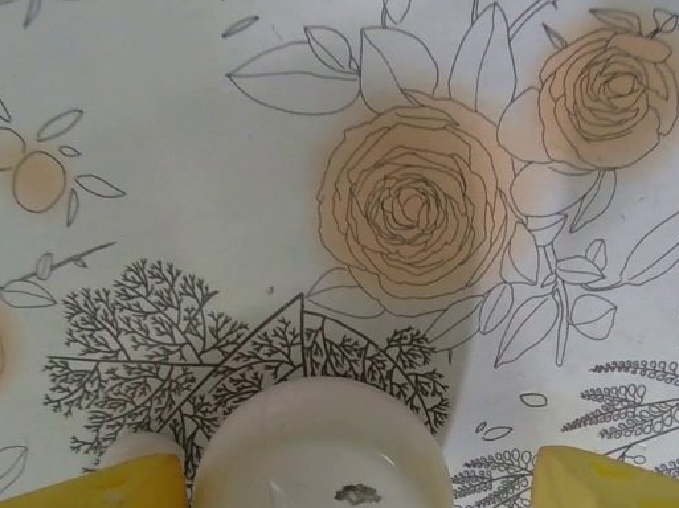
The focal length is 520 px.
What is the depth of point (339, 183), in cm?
10.3
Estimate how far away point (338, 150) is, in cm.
10.2
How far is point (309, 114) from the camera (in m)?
0.102
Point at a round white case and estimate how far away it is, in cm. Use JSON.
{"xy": [324, 492], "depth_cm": 8.8}
